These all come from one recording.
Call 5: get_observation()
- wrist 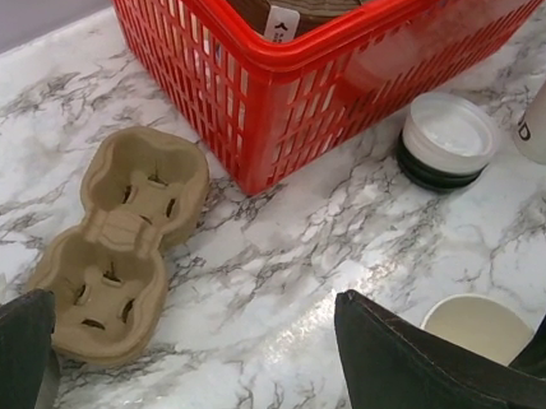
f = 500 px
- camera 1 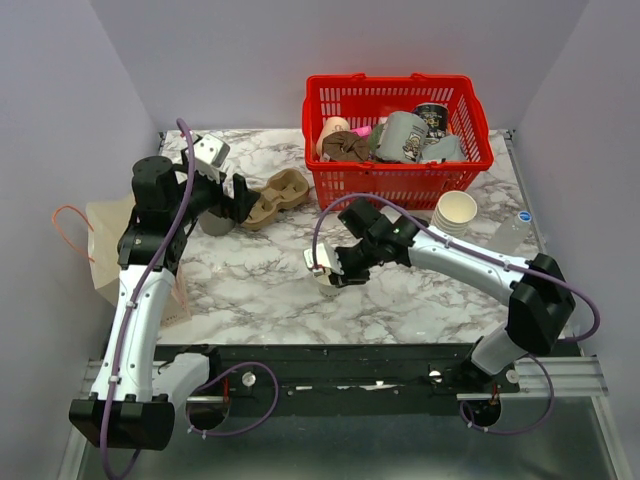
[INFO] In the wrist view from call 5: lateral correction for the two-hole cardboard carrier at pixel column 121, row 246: Left: 71 mm.
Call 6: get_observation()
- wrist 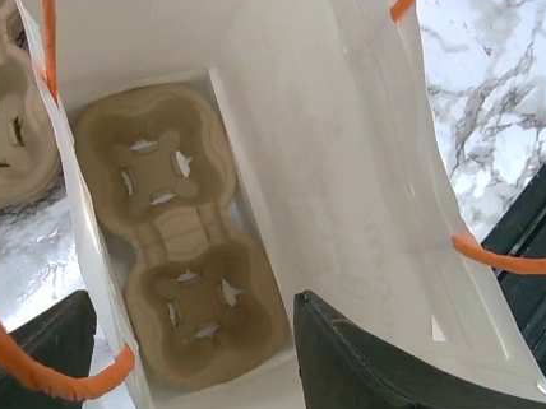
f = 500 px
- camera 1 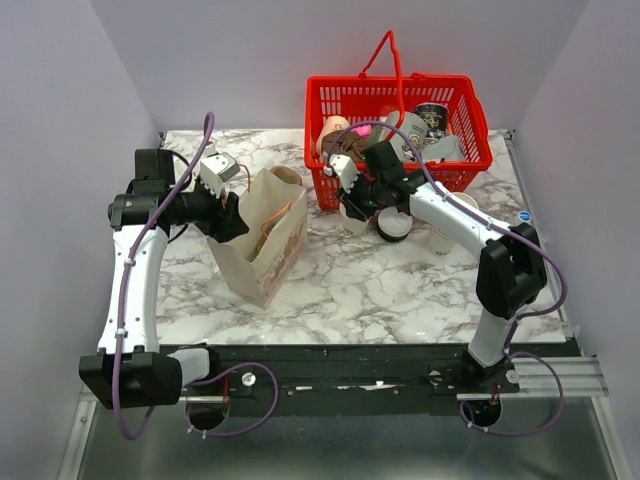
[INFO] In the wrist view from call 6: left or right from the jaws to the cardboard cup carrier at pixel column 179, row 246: Left.
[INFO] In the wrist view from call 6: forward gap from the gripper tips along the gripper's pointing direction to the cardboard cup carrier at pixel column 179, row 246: 140 mm.
